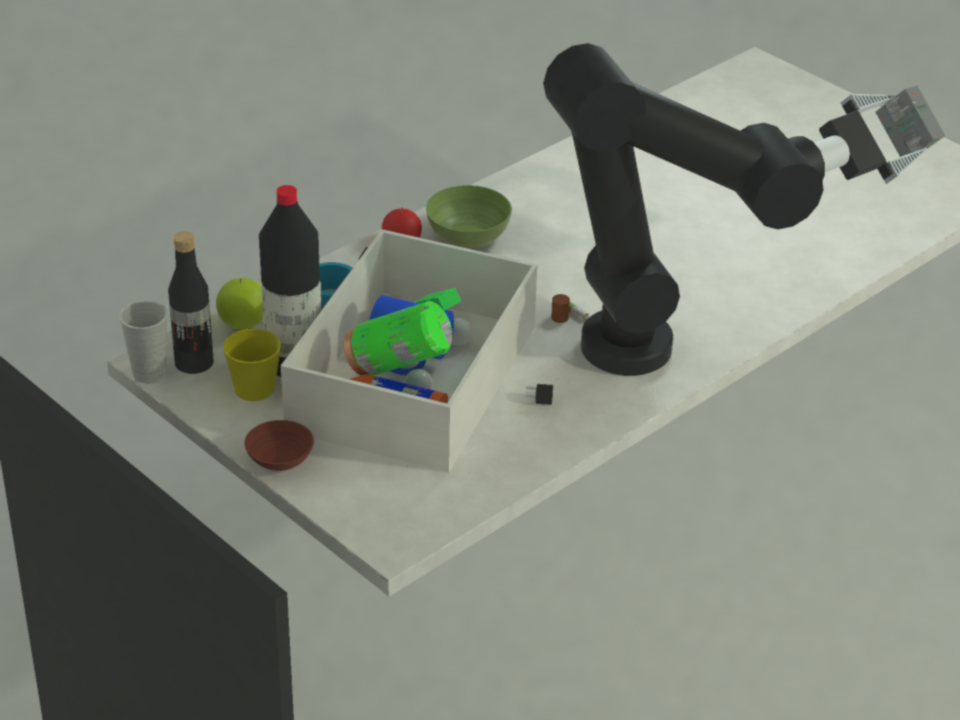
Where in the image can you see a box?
[909, 122]

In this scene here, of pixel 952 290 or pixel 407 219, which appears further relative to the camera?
pixel 952 290

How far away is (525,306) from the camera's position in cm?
309.6

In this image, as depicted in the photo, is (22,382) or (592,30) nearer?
(22,382)

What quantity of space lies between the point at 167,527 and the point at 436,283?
2.304ft

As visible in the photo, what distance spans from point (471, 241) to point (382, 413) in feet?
1.713

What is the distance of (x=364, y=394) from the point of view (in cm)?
286.5

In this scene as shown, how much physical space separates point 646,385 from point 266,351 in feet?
1.900

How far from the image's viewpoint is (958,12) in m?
5.743

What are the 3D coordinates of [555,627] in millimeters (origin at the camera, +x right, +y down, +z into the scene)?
(141, 499, 3749)

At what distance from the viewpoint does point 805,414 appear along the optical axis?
168.09 inches

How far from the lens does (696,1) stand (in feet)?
18.908

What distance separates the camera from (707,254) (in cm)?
335.2

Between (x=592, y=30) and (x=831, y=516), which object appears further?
(x=592, y=30)

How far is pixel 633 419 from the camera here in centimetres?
300.0

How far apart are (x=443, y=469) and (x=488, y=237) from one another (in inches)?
21.62

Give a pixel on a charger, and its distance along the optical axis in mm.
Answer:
(540, 393), 3006 mm

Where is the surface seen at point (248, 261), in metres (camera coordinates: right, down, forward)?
(-0.539, -0.229, 4.679)

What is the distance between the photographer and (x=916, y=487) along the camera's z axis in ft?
13.413
